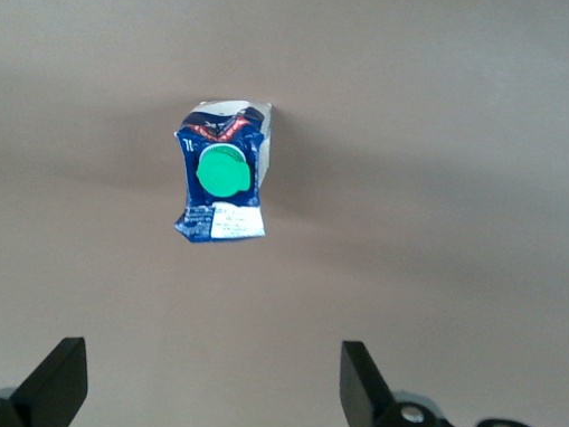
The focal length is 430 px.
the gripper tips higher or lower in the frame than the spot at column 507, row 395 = Higher
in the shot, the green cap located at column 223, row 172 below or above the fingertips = Above
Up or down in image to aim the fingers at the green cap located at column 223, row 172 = Up
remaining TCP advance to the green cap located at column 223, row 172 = 12.1 cm
